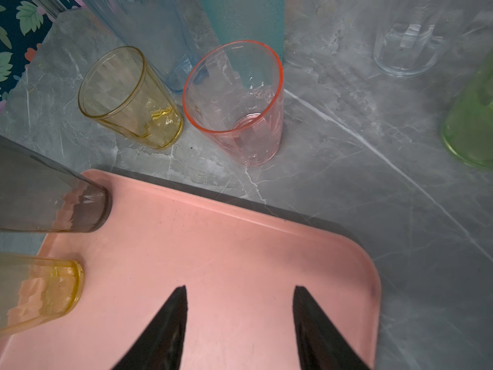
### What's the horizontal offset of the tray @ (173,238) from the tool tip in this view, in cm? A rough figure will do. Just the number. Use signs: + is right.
-7

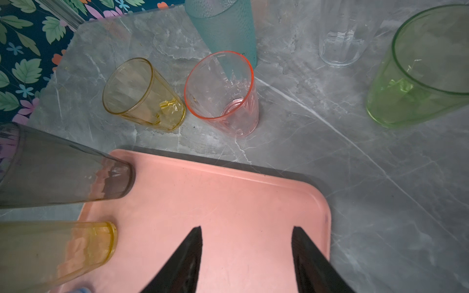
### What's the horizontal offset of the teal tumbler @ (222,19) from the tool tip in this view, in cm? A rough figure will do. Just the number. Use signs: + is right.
-2

